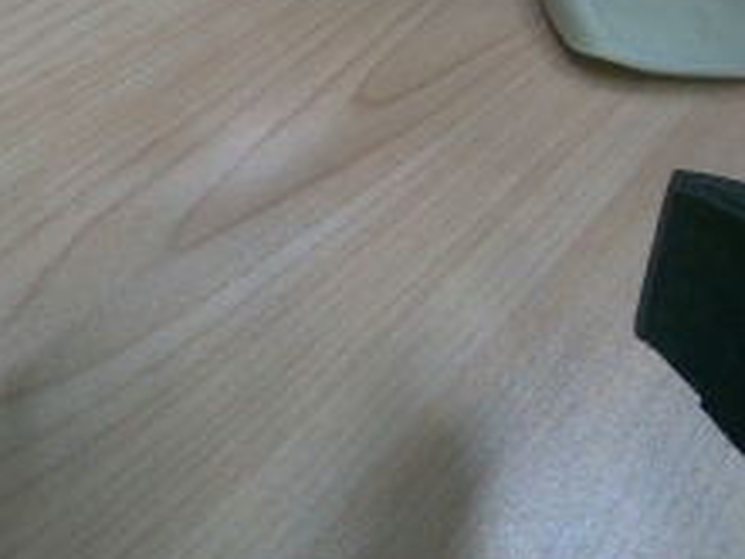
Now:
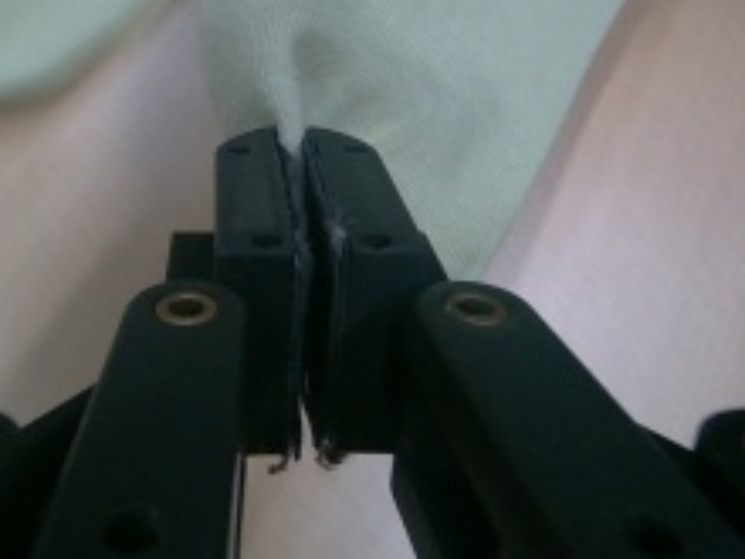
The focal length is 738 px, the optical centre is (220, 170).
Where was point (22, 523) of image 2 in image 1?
on the gripper
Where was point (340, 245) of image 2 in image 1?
on the gripper
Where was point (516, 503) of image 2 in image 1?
on the gripper
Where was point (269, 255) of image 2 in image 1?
on the gripper
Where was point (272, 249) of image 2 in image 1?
on the gripper
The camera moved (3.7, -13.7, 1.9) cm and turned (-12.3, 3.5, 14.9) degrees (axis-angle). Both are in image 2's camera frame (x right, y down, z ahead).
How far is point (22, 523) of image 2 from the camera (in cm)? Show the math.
Match in image 1: it moves with the camera, so can't triangulate
Depth ≈ 5.9 cm
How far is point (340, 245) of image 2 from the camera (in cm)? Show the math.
Match in image 1: it moves with the camera, so can't triangulate
Depth ≈ 8.0 cm
